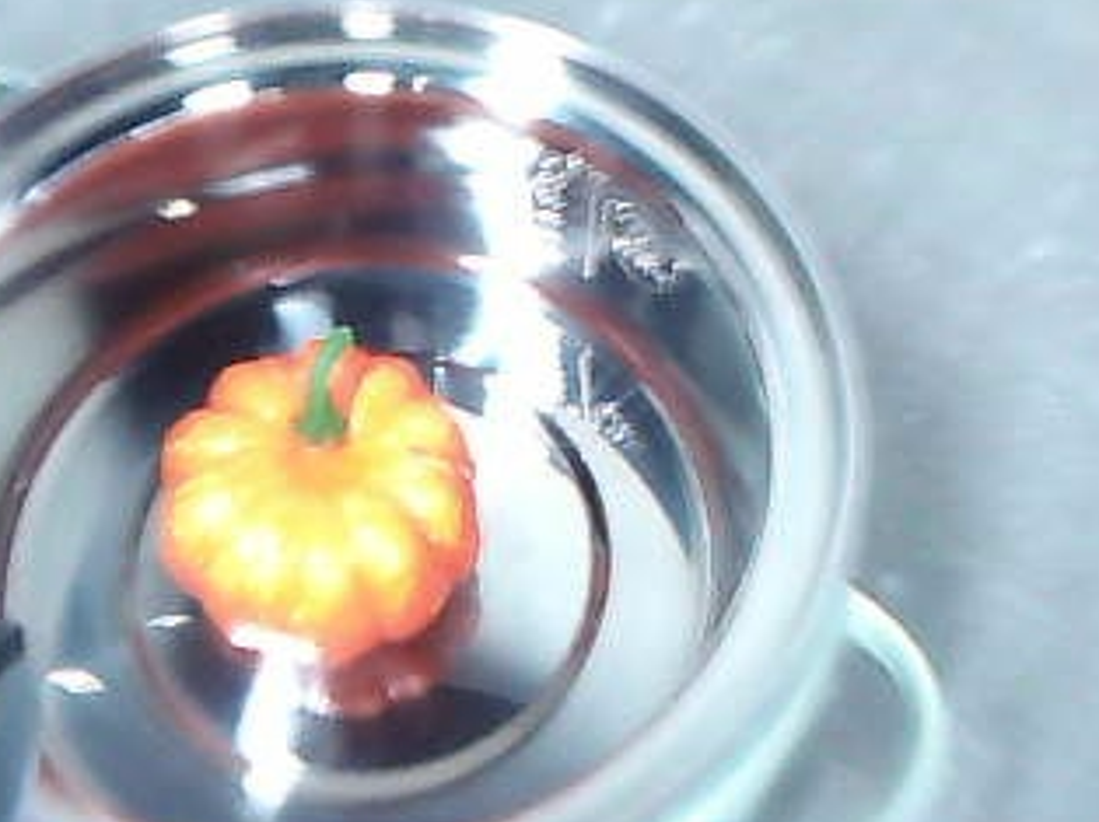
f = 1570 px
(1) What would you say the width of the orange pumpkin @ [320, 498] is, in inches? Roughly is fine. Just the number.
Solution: 3
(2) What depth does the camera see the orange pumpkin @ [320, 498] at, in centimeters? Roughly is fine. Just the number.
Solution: 37
